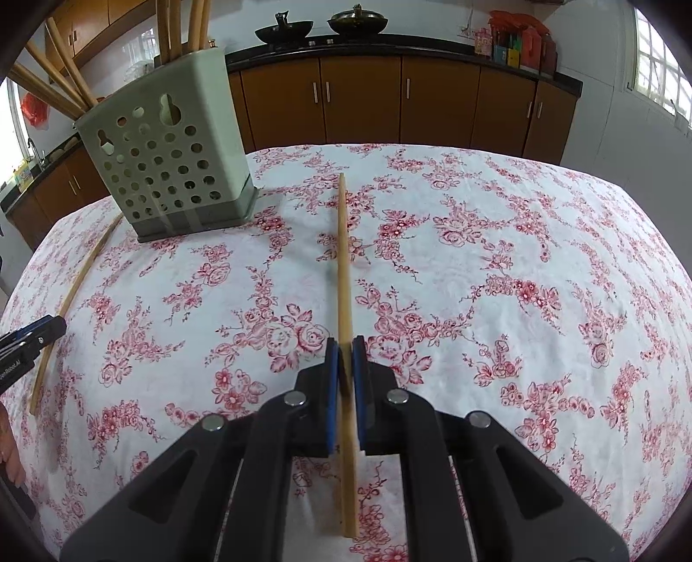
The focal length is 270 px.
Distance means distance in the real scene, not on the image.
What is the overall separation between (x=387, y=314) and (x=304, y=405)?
0.259 ft

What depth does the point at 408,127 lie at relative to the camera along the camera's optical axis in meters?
1.17

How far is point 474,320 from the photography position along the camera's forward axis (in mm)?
138

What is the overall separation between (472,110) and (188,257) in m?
1.46

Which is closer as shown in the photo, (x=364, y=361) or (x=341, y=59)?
(x=364, y=361)

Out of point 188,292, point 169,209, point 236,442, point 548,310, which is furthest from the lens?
point 169,209

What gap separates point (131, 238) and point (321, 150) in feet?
0.78

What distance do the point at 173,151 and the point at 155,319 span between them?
11.9cm

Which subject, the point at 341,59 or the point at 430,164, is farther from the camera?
the point at 341,59

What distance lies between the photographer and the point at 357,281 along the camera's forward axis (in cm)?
16.0

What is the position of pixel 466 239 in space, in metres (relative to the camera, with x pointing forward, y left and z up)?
(0.182, -0.090, 0.032)

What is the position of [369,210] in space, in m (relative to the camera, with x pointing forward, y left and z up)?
(0.206, -0.020, 0.057)

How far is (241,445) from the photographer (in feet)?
0.21

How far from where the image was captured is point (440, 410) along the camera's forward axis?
108mm

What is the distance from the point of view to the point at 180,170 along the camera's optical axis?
0.521 feet

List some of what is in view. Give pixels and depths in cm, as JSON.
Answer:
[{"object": "holder", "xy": [173, 164], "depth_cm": 15.3}]

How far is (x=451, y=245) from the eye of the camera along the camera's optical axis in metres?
0.18

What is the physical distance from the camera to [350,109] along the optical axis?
3.568 feet
